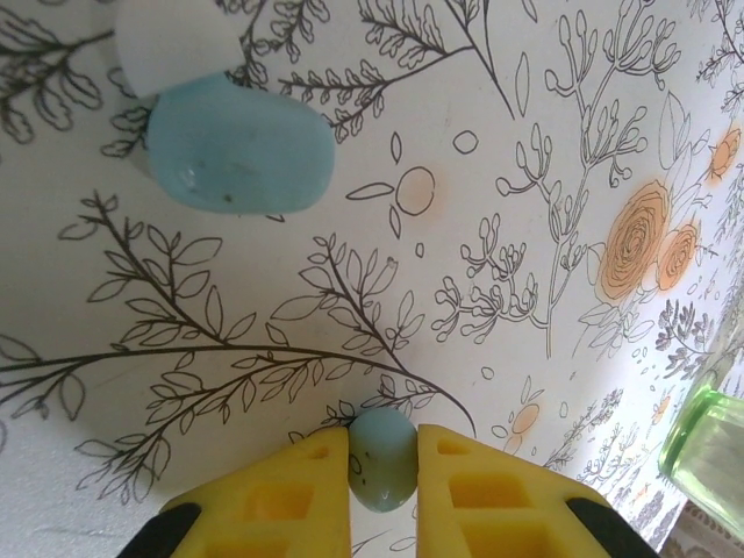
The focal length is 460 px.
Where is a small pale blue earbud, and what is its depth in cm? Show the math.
Location: (384, 465)
Edge pixels: (381, 407), (384, 512)
Size in pixels = √((384 − 381)² + (512 − 407)²) = 105 px
True size ≈ 2.0 cm
Depth = focal length × true size / size in pixels = 460 × 2.0 / 105 = 8.8 cm
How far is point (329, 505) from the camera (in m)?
0.06
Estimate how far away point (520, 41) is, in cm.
8.3
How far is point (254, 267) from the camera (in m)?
0.07
